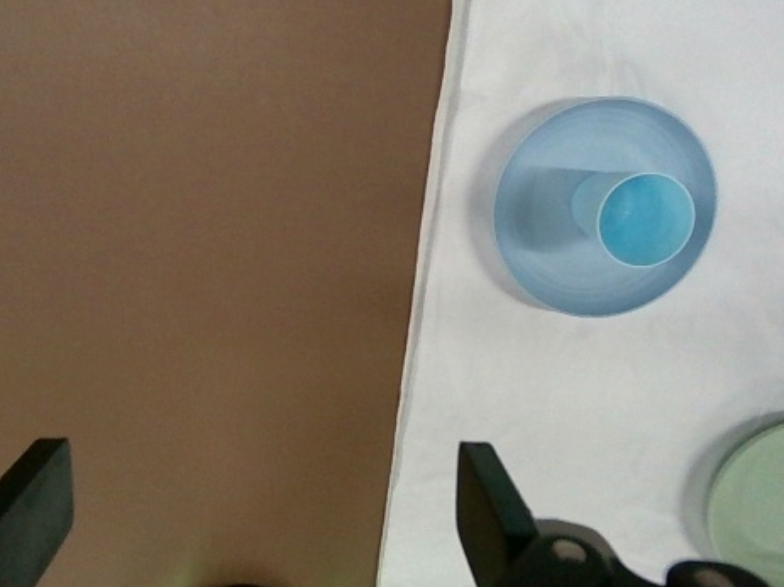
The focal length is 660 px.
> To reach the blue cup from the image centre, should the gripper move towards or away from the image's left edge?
away from
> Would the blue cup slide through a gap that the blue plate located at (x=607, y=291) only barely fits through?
yes
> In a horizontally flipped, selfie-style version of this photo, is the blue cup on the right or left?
left
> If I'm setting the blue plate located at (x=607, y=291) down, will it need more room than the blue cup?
yes
